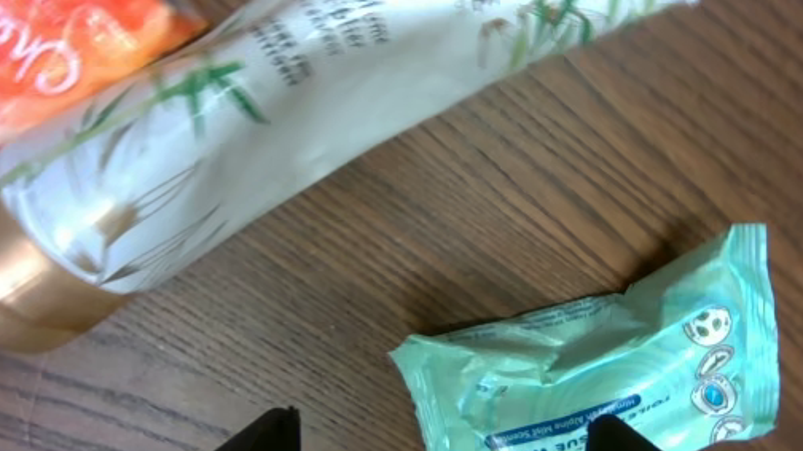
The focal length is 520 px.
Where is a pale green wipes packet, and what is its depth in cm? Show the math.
Location: (609, 370)
Opposite edges: (424, 443), (777, 322)
Size in the image = √((777 - 424)² + (443 - 322)²) = 373 px
Real size ≈ 12.3 cm
Depth = focal length · real size / size in the image = 520 · 12.3 / 373 = 17.1 cm
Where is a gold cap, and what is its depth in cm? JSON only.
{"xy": [19, 274], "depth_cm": 11.6}
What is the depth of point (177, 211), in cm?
12.5
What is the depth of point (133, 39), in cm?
12.8
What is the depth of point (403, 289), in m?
0.179
